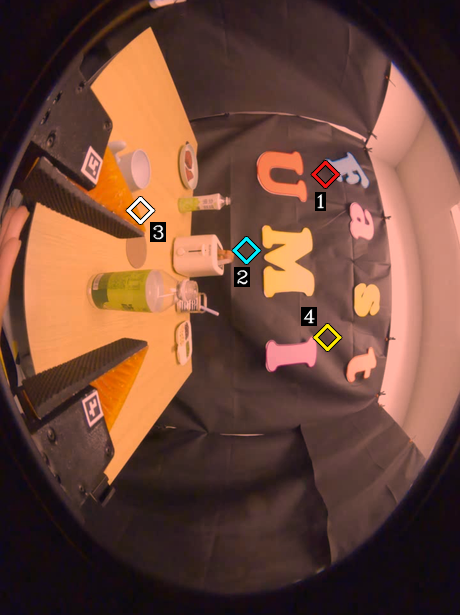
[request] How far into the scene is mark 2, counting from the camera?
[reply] 94.1cm
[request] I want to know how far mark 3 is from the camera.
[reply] 40.4cm
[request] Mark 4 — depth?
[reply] 94.8cm
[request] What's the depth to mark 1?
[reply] 87.1cm
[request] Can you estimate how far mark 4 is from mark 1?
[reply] 90.6cm
